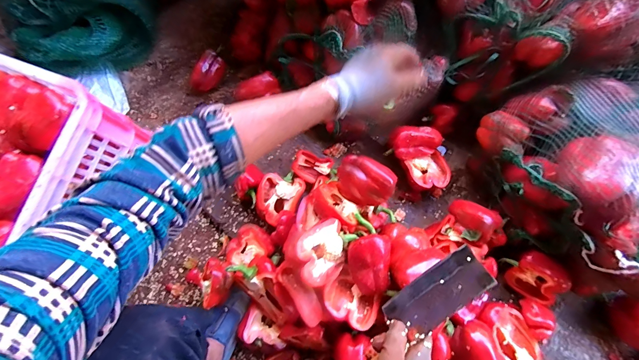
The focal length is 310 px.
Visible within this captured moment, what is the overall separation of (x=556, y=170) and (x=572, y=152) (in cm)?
4.0

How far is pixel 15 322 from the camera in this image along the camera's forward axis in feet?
0.531

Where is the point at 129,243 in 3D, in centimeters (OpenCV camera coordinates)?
(-14.1, 4.8, 23.0)

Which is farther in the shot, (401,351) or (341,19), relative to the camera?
(341,19)

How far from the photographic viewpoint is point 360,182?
0.548 m

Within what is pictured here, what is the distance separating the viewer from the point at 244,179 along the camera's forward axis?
2.076 feet

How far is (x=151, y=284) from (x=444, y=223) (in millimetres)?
637

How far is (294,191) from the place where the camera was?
640 mm

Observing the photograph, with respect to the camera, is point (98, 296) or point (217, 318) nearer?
point (98, 296)

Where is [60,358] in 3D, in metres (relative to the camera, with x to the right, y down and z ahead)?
(-0.152, 0.105, 0.182)

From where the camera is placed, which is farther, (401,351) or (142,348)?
(401,351)

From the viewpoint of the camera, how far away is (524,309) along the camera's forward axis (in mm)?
592

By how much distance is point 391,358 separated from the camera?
14.71 inches

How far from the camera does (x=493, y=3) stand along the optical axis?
0.547m

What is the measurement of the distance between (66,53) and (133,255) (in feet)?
2.410

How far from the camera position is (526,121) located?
0.553m

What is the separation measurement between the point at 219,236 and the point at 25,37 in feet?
2.195

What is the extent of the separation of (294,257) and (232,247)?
0.192 meters

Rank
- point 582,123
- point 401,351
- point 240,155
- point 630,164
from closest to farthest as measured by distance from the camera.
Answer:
point 240,155, point 401,351, point 630,164, point 582,123

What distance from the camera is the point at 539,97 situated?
21.32 inches

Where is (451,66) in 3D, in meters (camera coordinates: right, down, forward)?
(0.255, -0.220, 0.597)

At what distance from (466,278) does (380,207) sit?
224mm

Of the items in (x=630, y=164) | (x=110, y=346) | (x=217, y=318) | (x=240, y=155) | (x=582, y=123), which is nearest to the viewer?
(x=110, y=346)
